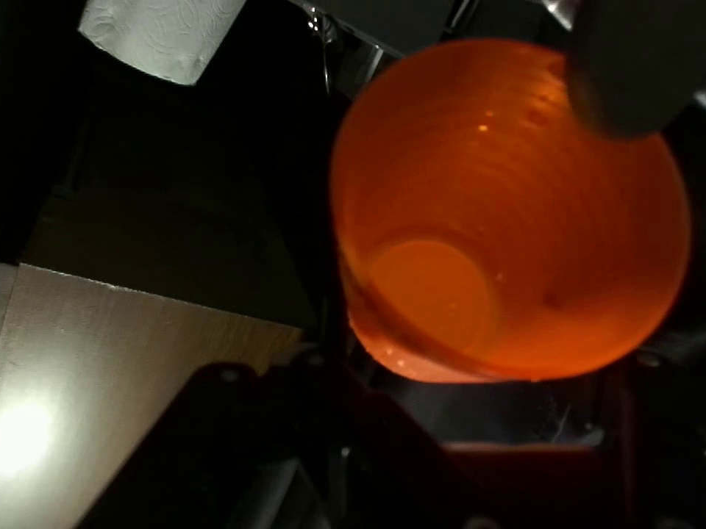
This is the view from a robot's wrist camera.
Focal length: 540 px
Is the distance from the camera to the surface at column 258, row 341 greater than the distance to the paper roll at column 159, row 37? yes
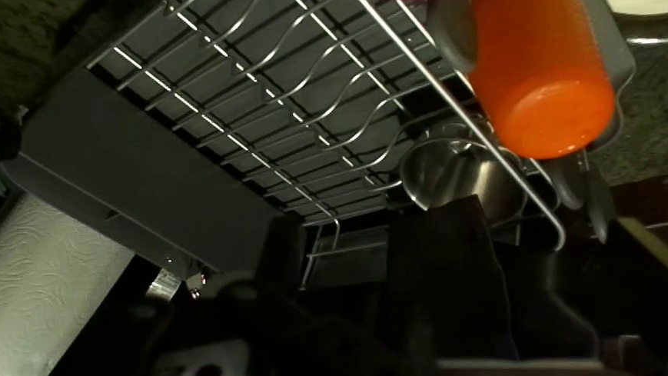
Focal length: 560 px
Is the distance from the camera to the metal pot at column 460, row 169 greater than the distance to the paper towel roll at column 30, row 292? no
